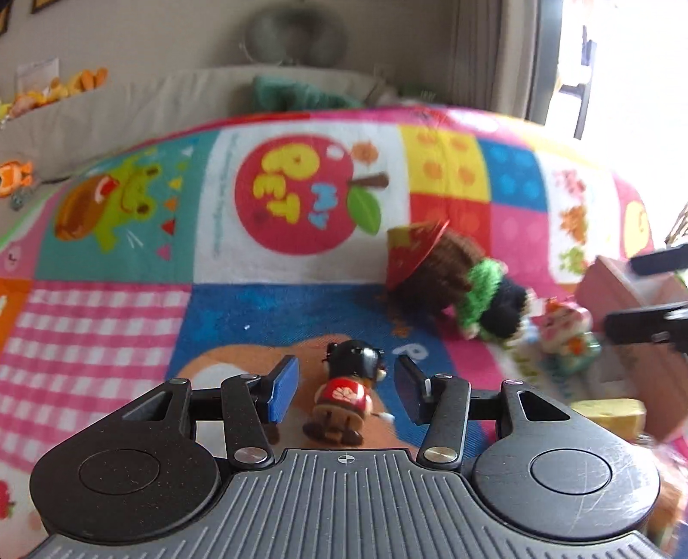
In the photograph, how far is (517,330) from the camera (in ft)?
0.749

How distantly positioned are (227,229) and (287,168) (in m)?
0.080

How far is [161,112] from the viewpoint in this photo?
0.718m

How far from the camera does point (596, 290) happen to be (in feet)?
0.827

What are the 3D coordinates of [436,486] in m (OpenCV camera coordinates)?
(0.018, 0.039, 0.051)

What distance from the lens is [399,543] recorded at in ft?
0.127

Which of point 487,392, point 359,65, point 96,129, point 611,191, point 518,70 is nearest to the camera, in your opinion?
point 487,392

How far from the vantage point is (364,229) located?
0.294 m

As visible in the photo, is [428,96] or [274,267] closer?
[274,267]

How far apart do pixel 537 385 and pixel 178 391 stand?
234 mm

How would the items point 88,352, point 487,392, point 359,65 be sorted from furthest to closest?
point 359,65 > point 88,352 > point 487,392

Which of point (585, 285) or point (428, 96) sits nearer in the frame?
point (585, 285)

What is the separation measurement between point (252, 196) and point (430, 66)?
0.996 metres

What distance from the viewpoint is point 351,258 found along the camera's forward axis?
29.0 centimetres

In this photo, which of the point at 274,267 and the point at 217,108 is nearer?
the point at 274,267

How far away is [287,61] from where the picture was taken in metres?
0.808

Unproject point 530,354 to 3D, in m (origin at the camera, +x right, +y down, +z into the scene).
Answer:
(0.153, 0.058, 0.230)

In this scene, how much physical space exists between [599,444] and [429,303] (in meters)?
0.203

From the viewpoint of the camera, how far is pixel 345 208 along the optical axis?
29.1 centimetres

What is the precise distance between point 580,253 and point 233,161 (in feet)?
1.469

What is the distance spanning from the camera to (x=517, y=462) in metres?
0.054

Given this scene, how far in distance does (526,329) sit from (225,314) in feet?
0.843

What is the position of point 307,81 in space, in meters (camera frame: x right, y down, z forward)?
(-0.105, -0.571, 0.769)
